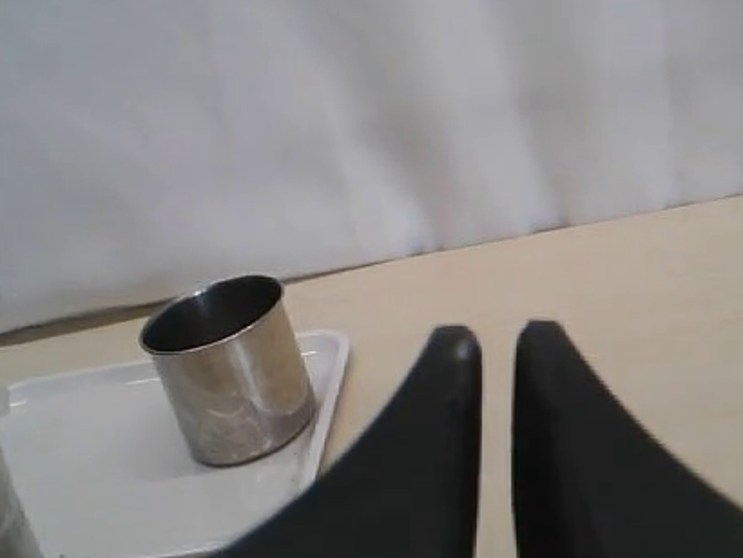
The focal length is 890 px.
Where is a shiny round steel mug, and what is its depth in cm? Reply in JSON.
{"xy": [223, 348], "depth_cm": 49.1}
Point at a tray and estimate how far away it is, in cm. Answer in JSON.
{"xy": [118, 502], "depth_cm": 50.2}
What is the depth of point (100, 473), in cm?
53.2
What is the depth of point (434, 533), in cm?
6.7
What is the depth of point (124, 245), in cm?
71.2
